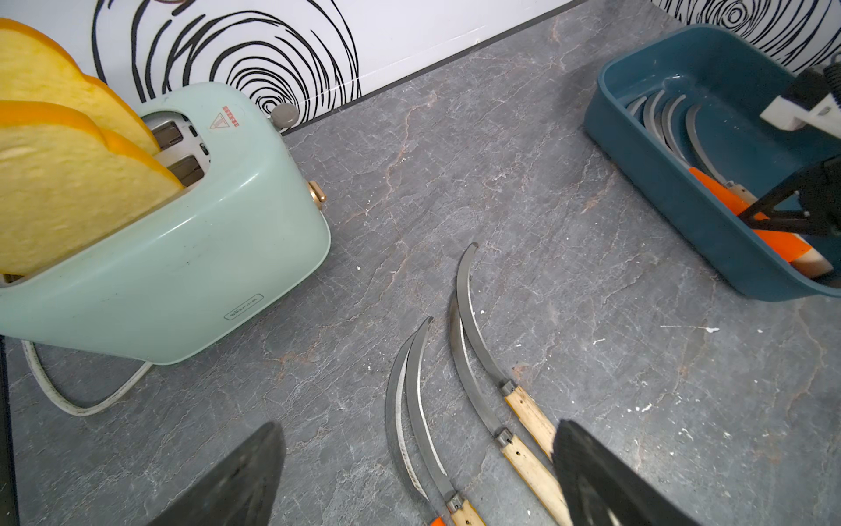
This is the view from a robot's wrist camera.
> The toaster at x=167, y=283, left or right of the fingertips, and how much?
Options: 19 centimetres to the right | 19 centimetres to the left
19 centimetres to the left
> How far is it, along the gripper's heading, from the fingertips to the toaster?
Options: 49 centimetres | 7 centimetres | 13 centimetres | 25 centimetres
13 centimetres
